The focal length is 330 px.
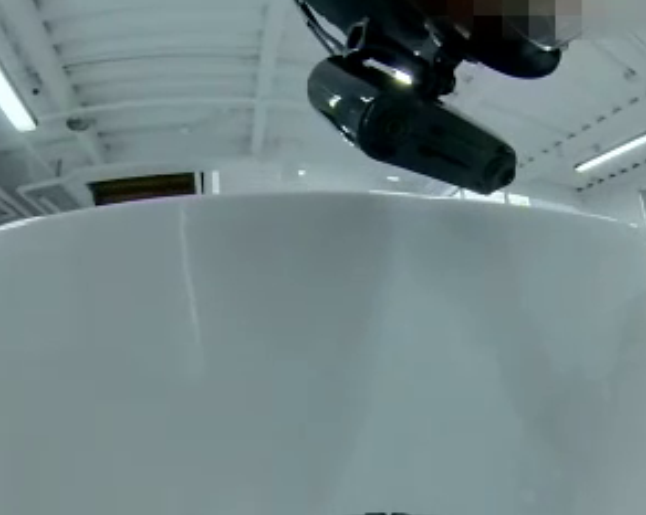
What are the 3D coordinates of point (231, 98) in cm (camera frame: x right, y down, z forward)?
(-81.8, -141.2, 298.1)

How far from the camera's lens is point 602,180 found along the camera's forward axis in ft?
15.85

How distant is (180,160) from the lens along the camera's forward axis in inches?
145.92

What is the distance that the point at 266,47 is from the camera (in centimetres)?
253.2

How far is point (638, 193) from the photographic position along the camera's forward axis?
4.27 metres

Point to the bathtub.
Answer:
(224, 356)

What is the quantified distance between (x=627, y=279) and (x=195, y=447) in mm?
411

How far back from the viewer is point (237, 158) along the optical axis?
152.30 inches

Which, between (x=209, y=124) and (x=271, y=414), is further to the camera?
(x=209, y=124)

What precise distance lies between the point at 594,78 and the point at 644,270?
3.94m

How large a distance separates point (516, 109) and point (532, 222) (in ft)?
13.45

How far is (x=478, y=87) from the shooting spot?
9.865ft

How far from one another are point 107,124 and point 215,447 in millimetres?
3998

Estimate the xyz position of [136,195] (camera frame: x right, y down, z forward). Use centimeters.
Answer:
(-230.5, -83.5, 411.8)

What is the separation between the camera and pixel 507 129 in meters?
3.79

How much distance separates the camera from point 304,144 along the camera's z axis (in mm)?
4138
